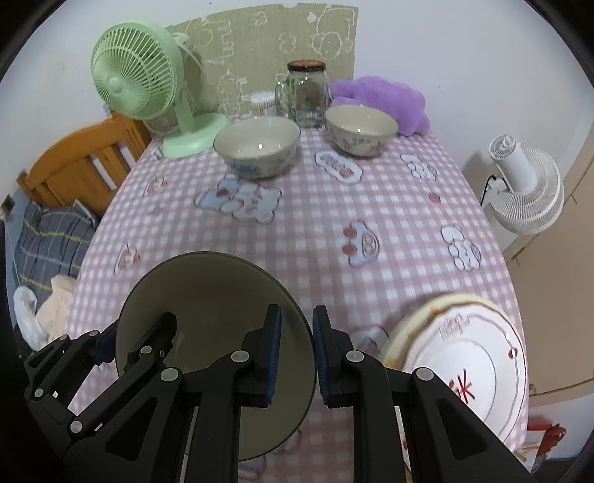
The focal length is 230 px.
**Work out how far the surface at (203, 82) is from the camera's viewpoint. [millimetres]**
About 394 mm.

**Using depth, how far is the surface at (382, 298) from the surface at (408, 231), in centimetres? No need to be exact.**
About 11 cm.

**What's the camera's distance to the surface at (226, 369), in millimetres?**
About 70 mm.

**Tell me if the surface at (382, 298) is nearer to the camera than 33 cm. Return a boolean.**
True

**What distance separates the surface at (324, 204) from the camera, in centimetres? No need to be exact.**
About 31 cm.

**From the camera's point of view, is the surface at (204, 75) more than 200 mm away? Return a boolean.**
True

